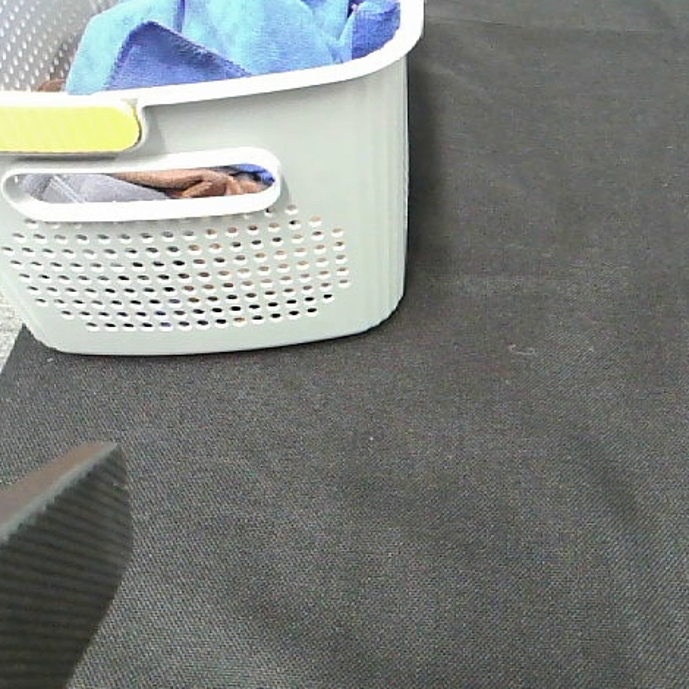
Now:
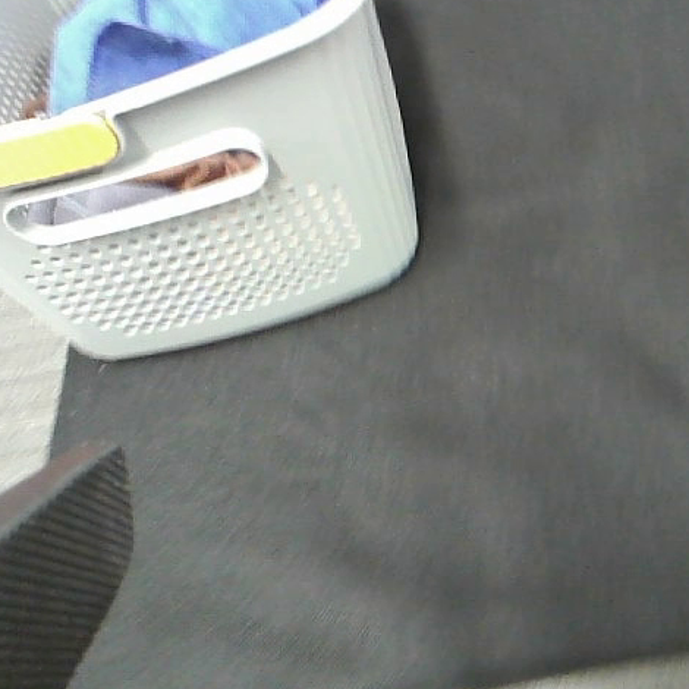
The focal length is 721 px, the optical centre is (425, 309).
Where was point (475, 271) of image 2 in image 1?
[451, 339]
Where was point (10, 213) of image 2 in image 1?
[9, 180]
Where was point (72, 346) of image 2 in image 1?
[25, 330]
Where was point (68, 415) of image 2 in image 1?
[1, 400]
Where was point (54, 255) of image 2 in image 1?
[40, 232]
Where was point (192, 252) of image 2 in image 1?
[180, 258]
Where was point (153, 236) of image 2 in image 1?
[145, 234]
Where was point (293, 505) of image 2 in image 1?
[220, 539]
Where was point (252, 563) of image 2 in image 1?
[164, 593]
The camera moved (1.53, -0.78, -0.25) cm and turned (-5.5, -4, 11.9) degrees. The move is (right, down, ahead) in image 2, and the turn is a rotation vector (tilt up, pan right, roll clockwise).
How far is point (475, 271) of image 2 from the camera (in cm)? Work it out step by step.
Match in image 1: (451, 339)
Lens distortion: small
Corrected for the turn = (451, 339) rotated by (5.5, 4, -11.9) degrees = (500, 259)
Shift in x = 500 - 475 = 25 px
Pixels from centre = 500 - 425 = 75 px
Depth = (focal length × move right - pixels from centre × move ahead) / shift = (721 × 1.53 - 75 × (-0.25)) / 25 = (1103.13 - (-18.75)) / 25 = 1121.88 / 25 = 44.9 cm
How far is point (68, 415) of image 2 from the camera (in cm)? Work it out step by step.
Match in image 1: (1, 400)
Lens distortion: small
Corrected for the turn = (1, 400) rotated by (5.5, 4, -11.9) degrees = (90, 405)
Shift in x = 90 - 68 = 22 px
Pixels from centre = 90 - 425 = -335 px
Depth = (focal length × move right - pixels from centre × move ahead) / shift = (721 × 1.53 - (-335) × (-0.25)) / 22 = (1103.13 - 83.75) / 22 = 1019.38 / 22 = 46.3 cm
